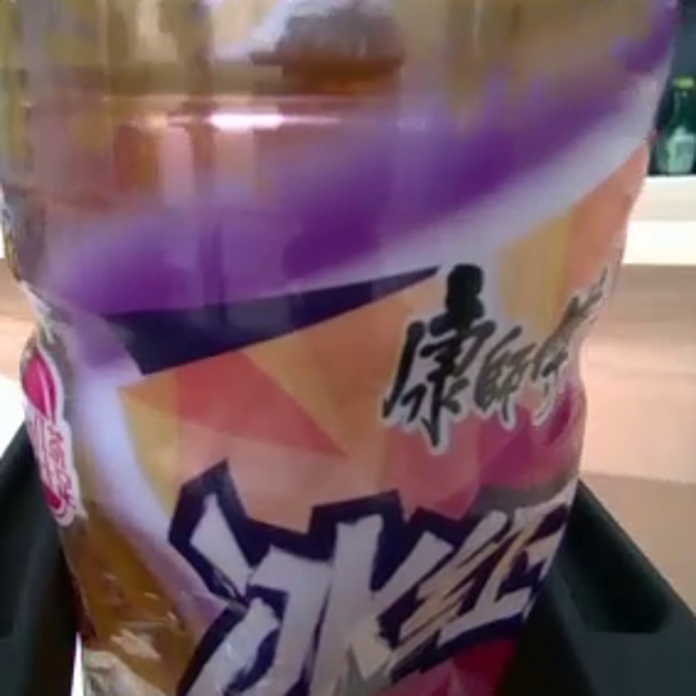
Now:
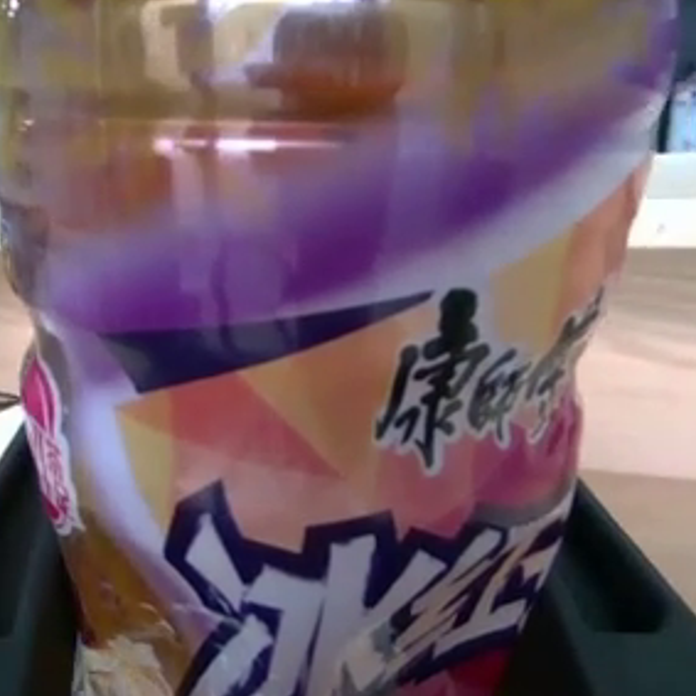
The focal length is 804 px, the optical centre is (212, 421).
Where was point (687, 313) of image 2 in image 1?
hidden
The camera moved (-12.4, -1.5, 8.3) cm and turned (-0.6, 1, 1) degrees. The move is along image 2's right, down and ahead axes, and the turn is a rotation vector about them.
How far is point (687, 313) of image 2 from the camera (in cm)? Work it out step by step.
In image 1: hidden, so can't triangulate
Estimated depth: about 42.5 cm
